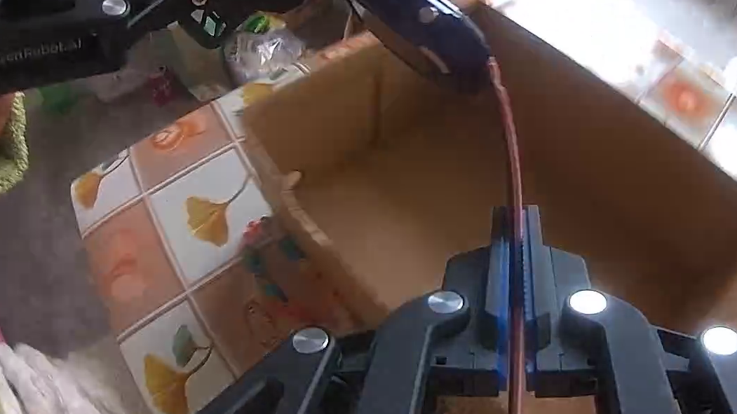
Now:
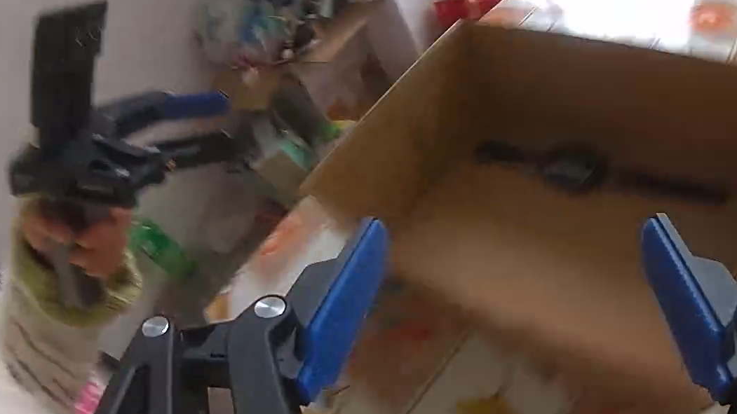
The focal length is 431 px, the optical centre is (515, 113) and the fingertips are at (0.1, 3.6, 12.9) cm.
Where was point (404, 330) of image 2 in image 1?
[292, 308]
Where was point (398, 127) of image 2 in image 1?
[366, 82]
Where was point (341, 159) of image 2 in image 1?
[294, 92]
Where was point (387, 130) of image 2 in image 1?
[354, 80]
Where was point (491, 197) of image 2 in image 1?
[424, 191]
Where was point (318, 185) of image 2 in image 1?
[255, 107]
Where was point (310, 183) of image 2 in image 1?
[245, 100]
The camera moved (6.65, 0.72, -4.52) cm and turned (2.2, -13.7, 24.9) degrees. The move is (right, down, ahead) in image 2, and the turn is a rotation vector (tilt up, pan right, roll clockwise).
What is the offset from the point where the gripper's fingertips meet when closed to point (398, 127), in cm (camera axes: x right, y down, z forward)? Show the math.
Same point in image 1: (366, 82)
Lens distortion: small
Without the rotation = (366, 82) rotated by (-2.2, 13.7, -24.9) degrees = (476, 140)
Parallax in x = 476 - 398 = 78 px
Pixels from centre = 476 - 515 = -39 px
Depth = (focal length * move right - pixels from centre * move ahead) / parallax = (431 * 6.65 - (-39) * (-4.52)) / 78 = (2866.15 - 176.28) / 78 = 2689.87 / 78 = 34.5 cm
Right of the camera: about -9.6 cm
Down from the camera: about 1.2 cm
From the fingertips = (right, down, depth) - fingertips = (-9.6, 1.2, 34.5) - (0.1, 3.6, 12.9) = (-9.7, -2.4, 21.6) cm
If I closed now, would that point be between the fingertips? no
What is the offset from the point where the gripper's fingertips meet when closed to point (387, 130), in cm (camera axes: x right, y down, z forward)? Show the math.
Same point in image 1: (354, 80)
Lens distortion: small
Without the rotation = (354, 80) rotated by (-2.2, 13.7, -24.9) degrees = (465, 143)
Parallax in x = 465 - 387 = 78 px
Pixels from centre = 465 - 515 = -50 px
Depth = (focal length * move right - pixels from centre * move ahead) / parallax = (431 * 6.65 - (-50) * (-4.52)) / 78 = (2866.15 - 226) / 78 = 2640.15 / 78 = 33.8 cm
Right of the camera: about -10.4 cm
Down from the camera: about 1.4 cm
From the fingertips = (right, down, depth) - fingertips = (-10.4, 1.4, 33.8) - (0.1, 3.6, 12.9) = (-10.5, -2.2, 20.9) cm
If I closed now, would that point be between the fingertips? no
